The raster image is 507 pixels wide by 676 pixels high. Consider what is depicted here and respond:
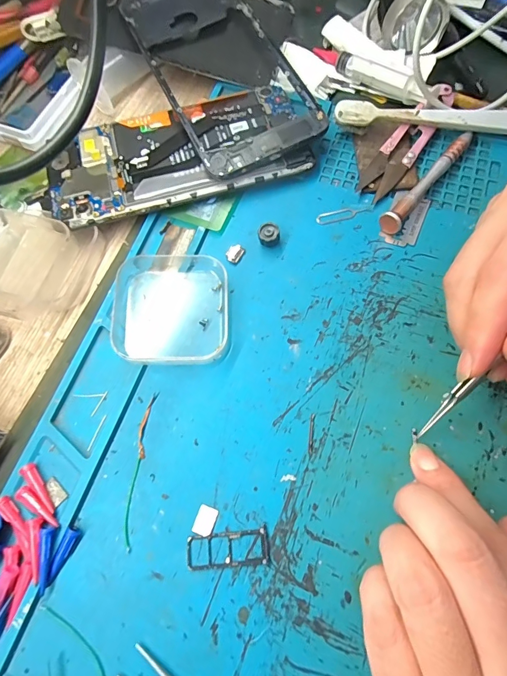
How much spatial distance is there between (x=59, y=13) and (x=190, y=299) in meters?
0.246

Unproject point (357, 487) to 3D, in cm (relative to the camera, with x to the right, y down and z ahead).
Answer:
(5.1, 7.4, 18.2)

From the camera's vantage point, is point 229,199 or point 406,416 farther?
point 229,199

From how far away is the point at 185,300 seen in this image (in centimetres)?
22.1

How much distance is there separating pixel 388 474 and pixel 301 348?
0.256 ft

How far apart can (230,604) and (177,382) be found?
109 millimetres

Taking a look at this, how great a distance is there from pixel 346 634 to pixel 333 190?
242 mm

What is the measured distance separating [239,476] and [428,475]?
0.090 m

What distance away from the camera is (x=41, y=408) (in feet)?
0.684

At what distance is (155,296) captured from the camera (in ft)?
0.721

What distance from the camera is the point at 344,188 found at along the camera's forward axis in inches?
9.64

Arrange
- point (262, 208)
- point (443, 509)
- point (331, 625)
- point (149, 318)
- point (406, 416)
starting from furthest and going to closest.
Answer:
point (262, 208)
point (149, 318)
point (406, 416)
point (331, 625)
point (443, 509)

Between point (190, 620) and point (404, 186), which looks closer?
point (190, 620)

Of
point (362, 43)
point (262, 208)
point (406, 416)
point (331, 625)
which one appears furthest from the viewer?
point (362, 43)

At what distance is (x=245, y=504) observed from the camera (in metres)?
0.183

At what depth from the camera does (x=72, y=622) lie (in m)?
0.169

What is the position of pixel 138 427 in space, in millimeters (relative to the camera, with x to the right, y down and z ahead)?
(-62, 48, 199)

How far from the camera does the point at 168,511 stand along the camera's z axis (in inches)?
7.25

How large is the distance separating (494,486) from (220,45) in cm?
34.0

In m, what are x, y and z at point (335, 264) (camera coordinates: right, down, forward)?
(0.050, -0.045, 0.226)

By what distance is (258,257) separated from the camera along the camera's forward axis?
0.231m

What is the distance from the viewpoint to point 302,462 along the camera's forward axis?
0.188 meters

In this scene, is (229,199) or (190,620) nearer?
(190,620)
